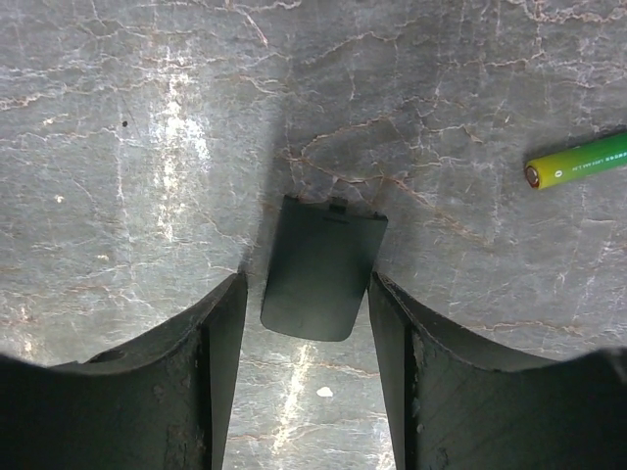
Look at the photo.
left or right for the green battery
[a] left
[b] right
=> [b]
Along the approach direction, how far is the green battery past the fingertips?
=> 0.6 in
